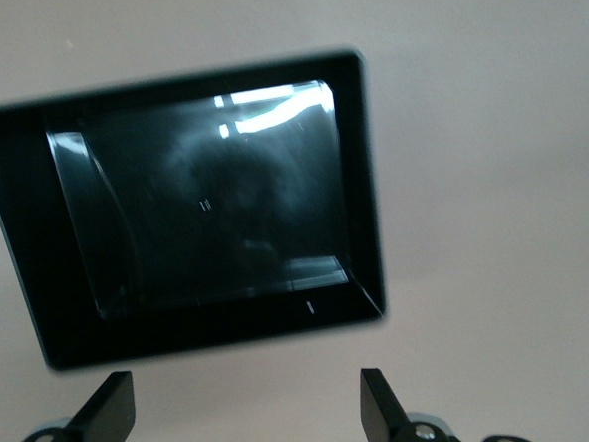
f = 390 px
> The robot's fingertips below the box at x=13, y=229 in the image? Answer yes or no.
yes
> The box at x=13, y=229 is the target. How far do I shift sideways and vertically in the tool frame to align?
left 22.5 cm / up 4.3 cm
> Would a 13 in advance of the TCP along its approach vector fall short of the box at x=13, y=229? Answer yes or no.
no
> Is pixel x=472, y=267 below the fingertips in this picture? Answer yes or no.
no
